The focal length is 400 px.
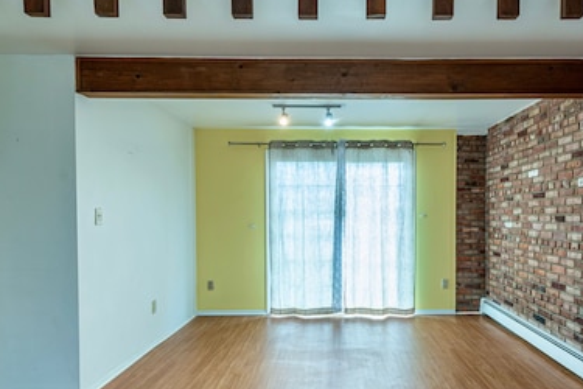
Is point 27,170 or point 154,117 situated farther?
point 154,117

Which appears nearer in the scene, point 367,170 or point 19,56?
point 19,56

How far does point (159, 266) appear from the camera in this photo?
4144mm

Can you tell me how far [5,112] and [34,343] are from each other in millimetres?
1557

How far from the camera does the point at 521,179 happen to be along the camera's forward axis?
3.93 m

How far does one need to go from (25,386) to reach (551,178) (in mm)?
4364

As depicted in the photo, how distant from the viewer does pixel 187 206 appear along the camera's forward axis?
5.00 metres

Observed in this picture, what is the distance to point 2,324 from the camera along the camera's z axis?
2931 millimetres

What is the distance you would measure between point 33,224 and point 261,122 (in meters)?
2.51

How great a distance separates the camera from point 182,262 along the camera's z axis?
477cm

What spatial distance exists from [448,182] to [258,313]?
2890 mm

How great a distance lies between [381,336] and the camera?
13.1 feet

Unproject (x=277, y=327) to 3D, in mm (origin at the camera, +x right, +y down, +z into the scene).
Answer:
(-131, 1506, 4488)

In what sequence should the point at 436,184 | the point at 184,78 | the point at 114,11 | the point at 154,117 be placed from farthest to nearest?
the point at 436,184 > the point at 154,117 > the point at 184,78 > the point at 114,11

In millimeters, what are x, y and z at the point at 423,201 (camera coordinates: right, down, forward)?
(1686, 96, 4911)

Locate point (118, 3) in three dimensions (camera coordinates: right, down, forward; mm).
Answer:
(-836, -938, 2224)

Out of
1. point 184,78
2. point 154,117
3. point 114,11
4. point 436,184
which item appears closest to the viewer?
point 114,11

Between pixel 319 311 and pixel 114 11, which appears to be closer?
pixel 114 11

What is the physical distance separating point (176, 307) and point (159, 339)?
522 millimetres

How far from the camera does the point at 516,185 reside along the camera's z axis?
4.03 m

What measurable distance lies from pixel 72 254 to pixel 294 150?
273 centimetres

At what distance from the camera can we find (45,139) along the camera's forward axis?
2.98 m

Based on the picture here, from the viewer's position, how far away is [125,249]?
351 centimetres
